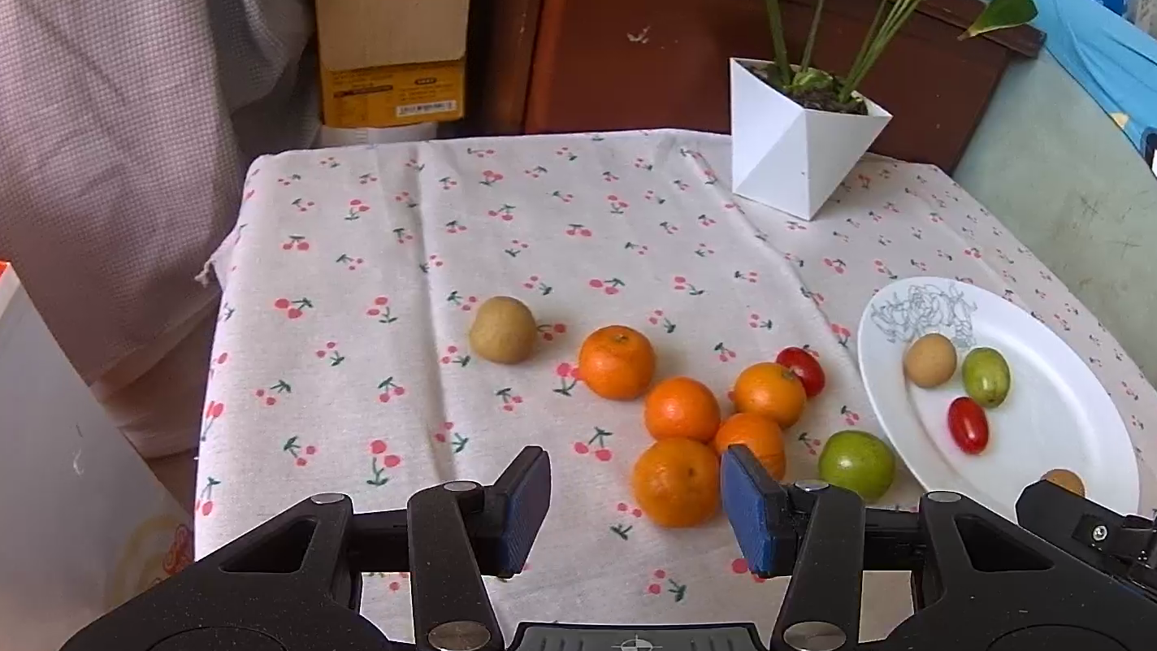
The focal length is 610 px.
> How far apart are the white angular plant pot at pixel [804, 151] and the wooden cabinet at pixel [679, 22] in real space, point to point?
about 11.9 centimeters
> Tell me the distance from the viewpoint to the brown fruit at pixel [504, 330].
about 23.7 centimeters
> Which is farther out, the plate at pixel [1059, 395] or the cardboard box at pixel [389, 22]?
the cardboard box
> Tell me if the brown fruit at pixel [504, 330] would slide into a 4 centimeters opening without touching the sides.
yep
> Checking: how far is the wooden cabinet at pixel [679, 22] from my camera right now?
about 36.7 centimeters
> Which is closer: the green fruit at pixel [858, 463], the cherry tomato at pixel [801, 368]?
the green fruit
